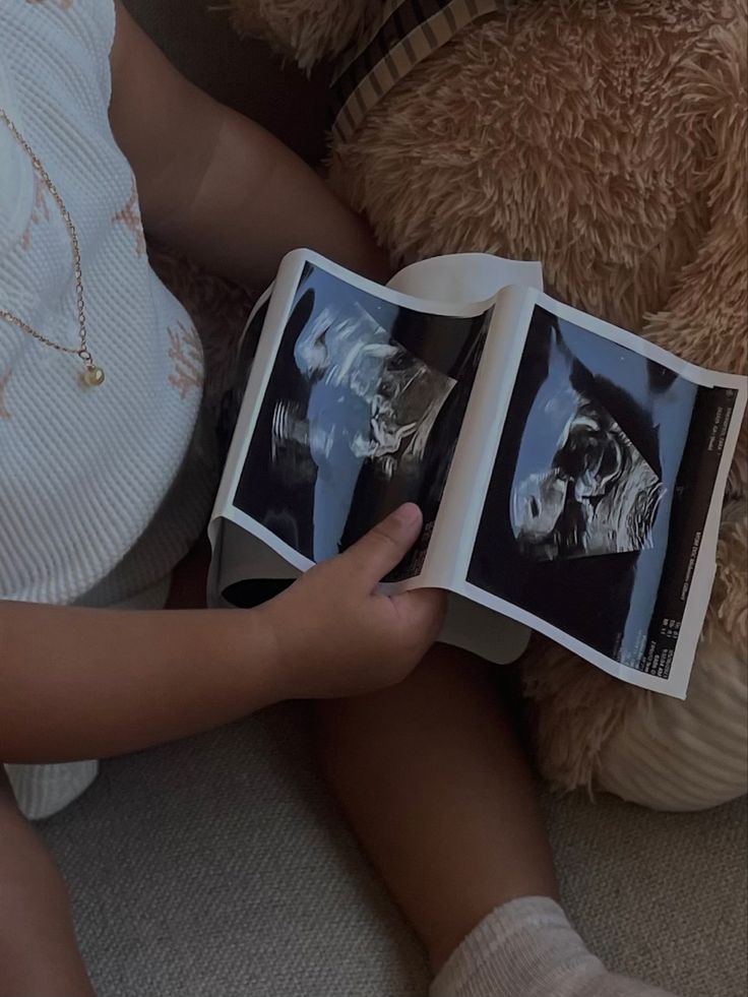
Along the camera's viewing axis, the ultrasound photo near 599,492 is 54.1 cm out.
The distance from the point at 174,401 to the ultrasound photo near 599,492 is 14.9 cm.
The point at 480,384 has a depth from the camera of 52.4 cm.
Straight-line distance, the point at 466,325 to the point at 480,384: 2.6 cm.
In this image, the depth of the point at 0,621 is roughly 49.3 cm.
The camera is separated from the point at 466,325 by 53.9 cm.
